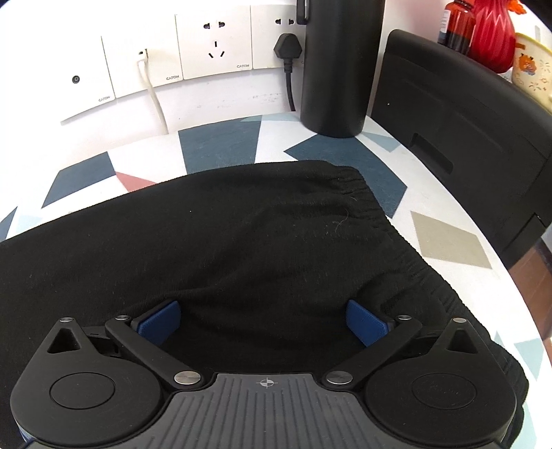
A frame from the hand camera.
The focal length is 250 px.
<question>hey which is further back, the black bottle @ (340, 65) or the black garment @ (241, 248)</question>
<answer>the black bottle</answer>
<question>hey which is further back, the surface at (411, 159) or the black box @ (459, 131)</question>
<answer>the surface at (411, 159)</answer>
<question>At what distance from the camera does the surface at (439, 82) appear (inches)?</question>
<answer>7.7in</answer>
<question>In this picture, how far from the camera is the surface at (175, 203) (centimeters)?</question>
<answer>17.1cm</answer>
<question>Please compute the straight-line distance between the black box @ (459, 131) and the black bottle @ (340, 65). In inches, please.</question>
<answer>5.8in</answer>
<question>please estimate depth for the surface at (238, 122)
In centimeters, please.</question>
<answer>28.7cm</answer>
